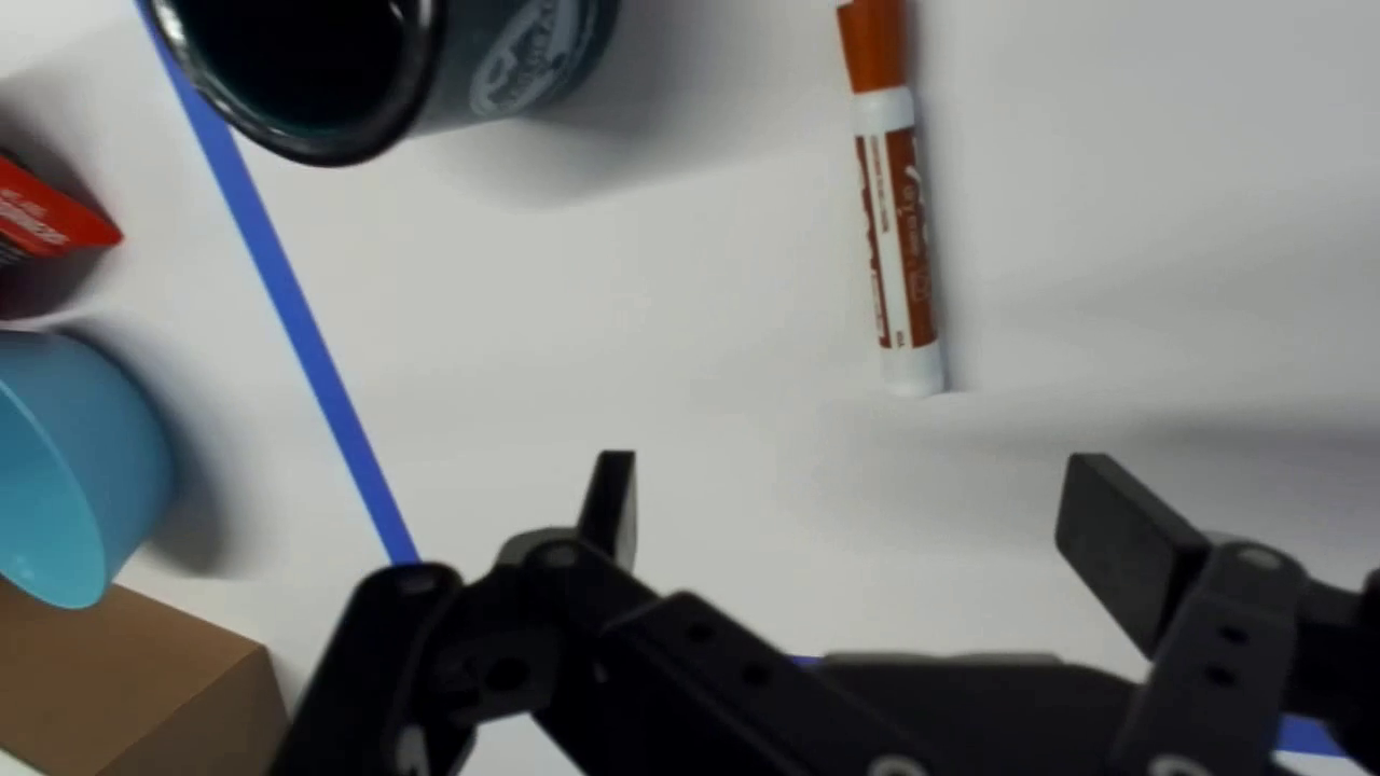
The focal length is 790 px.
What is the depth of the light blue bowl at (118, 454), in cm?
45.4
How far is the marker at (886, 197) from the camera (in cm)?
22.4
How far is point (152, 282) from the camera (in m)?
0.419
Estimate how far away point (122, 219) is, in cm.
40.7
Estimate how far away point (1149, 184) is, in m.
0.220
